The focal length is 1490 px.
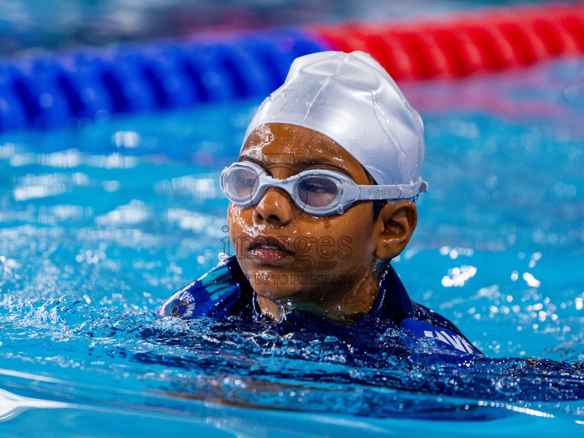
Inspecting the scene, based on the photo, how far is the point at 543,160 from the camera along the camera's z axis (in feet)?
32.1

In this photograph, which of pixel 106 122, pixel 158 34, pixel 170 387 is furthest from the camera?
pixel 158 34

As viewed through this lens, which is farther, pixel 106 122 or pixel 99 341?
pixel 106 122

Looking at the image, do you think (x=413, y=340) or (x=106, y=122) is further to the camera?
(x=106, y=122)

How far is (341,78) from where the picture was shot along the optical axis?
406 centimetres

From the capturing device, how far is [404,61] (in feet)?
44.2

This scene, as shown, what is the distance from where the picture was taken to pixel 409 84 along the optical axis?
13.3 meters

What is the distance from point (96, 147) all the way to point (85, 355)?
622cm

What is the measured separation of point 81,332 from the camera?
4.24m

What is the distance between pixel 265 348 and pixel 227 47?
8985mm

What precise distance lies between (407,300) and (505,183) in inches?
191

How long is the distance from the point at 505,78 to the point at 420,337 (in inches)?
387

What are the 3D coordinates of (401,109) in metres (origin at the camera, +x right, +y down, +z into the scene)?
(0.30, -0.30, 4.12)

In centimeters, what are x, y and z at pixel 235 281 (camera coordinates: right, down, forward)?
(-17, 19, 453)

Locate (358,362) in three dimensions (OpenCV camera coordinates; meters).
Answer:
(0.17, 0.37, 3.89)

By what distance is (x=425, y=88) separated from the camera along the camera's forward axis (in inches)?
517

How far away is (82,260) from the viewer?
22.0ft

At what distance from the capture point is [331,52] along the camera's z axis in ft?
14.0

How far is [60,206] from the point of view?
26.8 ft

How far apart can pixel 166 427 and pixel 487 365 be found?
0.93 meters

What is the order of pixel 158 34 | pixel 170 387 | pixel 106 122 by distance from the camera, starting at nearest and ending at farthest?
pixel 170 387 → pixel 106 122 → pixel 158 34

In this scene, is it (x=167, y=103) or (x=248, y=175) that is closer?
(x=248, y=175)

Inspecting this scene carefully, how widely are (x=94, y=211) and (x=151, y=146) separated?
7.16 feet
